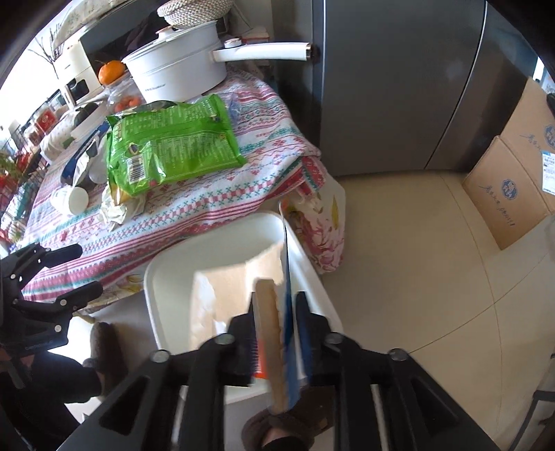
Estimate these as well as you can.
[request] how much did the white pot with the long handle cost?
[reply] i can't tell the pot's price from a photo.
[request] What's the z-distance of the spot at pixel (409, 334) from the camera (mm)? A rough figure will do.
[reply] Around 430 mm
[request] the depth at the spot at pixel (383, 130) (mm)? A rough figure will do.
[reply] Around 428 mm
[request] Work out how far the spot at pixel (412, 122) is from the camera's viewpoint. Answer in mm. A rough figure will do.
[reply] Around 400 mm
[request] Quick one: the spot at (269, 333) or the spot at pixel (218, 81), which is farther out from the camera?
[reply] The spot at pixel (218, 81)
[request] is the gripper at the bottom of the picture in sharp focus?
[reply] no, it's blurry
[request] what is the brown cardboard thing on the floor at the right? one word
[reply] box
